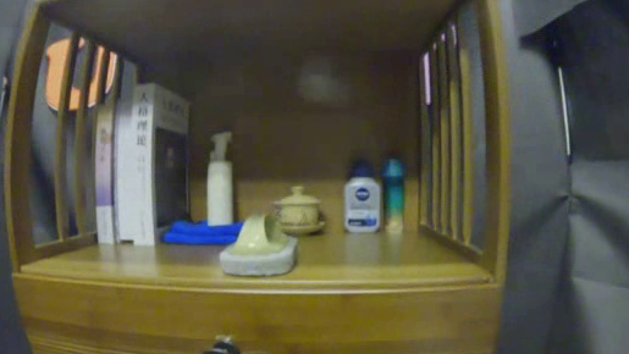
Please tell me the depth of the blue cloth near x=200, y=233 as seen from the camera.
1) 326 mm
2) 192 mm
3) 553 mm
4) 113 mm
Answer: 3
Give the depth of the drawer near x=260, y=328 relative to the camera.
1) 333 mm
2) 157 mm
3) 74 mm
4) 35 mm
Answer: 1
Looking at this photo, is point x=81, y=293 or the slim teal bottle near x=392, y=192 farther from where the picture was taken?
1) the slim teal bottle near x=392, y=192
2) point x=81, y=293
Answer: 1
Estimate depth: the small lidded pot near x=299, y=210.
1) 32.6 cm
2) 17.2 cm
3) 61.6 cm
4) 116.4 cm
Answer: 3
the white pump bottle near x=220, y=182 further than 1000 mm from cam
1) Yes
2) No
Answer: 2
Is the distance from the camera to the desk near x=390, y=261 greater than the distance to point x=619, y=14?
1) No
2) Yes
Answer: 1
